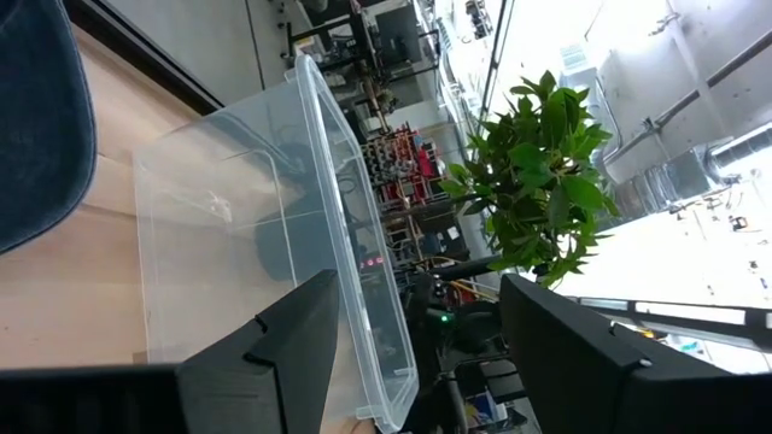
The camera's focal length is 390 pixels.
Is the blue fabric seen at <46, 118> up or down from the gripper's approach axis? Up
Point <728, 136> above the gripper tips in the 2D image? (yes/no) Yes
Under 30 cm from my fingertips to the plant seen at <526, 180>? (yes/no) No
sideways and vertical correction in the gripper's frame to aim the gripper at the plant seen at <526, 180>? Right: 14.1 cm, down: 5.1 cm
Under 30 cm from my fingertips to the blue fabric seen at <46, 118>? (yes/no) Yes
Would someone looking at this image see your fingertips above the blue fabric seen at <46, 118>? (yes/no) No
